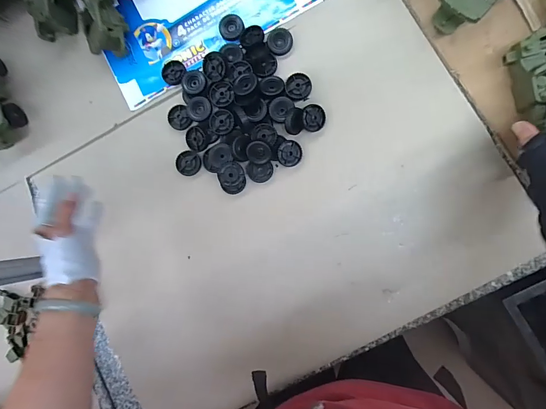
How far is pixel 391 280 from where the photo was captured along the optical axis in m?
0.56

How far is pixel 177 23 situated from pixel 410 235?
1.841ft

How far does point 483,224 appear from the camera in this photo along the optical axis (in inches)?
21.30

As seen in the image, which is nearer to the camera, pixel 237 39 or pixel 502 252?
pixel 502 252

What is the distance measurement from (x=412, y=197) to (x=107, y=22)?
1.963 ft

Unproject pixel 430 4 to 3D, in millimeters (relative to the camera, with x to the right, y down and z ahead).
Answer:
(262, -331, 566)

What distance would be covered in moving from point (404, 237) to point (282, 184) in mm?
226

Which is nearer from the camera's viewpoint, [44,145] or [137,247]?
[137,247]

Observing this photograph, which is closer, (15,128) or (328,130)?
(328,130)

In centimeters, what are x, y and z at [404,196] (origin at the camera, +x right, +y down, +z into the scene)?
(21.5, -1.2, 56.0)

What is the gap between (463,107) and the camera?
0.55 m

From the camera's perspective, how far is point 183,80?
60.4 centimetres

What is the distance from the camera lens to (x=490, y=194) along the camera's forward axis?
54.0 centimetres

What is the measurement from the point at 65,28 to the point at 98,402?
695mm

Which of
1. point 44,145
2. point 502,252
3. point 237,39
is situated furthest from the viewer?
point 44,145

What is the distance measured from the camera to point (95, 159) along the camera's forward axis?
0.56m

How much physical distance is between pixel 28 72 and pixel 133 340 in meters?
0.60

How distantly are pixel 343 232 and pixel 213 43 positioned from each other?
413mm

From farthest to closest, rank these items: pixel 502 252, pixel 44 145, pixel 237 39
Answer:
pixel 44 145 → pixel 237 39 → pixel 502 252

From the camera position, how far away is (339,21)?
590 millimetres

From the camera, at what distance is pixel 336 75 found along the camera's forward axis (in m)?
0.58

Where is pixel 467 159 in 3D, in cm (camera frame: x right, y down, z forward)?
(30.8, -7.2, 54.2)

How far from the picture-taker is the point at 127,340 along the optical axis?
0.62 meters
